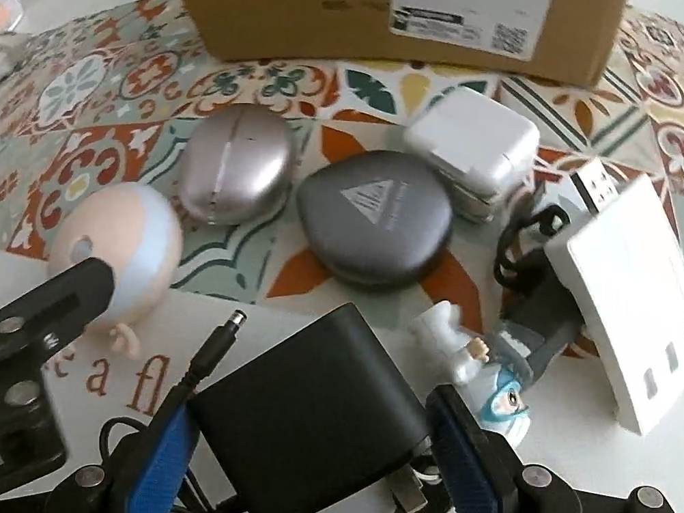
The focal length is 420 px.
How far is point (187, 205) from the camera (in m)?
0.174
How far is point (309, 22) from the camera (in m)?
0.201
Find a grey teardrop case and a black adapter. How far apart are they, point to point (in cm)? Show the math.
Grey teardrop case: pixel (375, 216), depth ≈ 14.2 cm
Black adapter: pixel (323, 416), depth ≈ 9.6 cm
Difference across the image ≈ 5.8 cm
Depth difference = 14.2 - 9.6 = 4.6 cm
Straight-line distance = sqrt(difference across the image^2 + depth difference^2) = sqrt(5.8^2 + 4.6^2) = 7.4 cm
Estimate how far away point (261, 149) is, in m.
0.168
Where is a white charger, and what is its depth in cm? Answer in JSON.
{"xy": [618, 259], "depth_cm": 10.2}
